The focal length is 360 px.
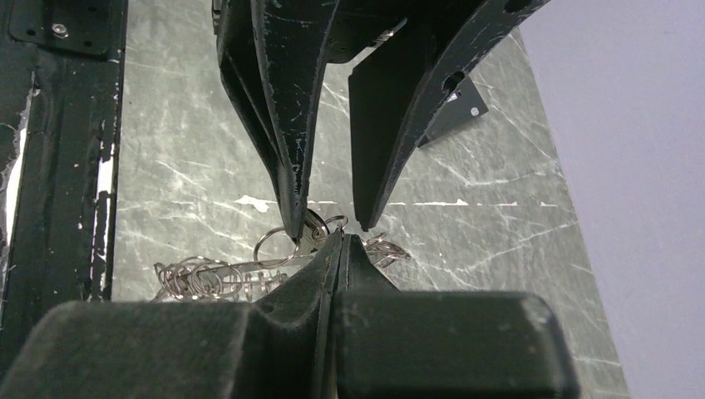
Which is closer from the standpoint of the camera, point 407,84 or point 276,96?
point 276,96

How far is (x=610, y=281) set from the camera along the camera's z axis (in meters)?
0.610

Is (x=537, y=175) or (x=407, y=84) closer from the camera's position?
(x=407, y=84)

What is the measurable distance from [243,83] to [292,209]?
0.170ft

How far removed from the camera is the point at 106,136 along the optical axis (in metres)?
0.327

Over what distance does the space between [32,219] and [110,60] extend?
0.167 m

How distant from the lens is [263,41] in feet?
0.300

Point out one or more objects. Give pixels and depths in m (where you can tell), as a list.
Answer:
- key (313,230)
- white scrap (253,203): 0.375 m

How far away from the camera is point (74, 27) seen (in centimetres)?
33.5

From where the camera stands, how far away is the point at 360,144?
0.550ft

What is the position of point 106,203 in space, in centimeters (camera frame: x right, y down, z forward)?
(-22.0, 0.5, 31.1)

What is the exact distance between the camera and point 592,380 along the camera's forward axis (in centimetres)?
54.5

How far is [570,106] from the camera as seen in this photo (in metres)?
0.679

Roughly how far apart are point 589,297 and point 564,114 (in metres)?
0.339

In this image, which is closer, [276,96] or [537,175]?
[276,96]

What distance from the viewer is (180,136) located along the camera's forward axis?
1.182ft

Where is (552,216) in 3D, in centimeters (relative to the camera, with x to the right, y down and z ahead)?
(33.5, 3.2, 62.1)

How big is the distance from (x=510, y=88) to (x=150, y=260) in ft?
2.134
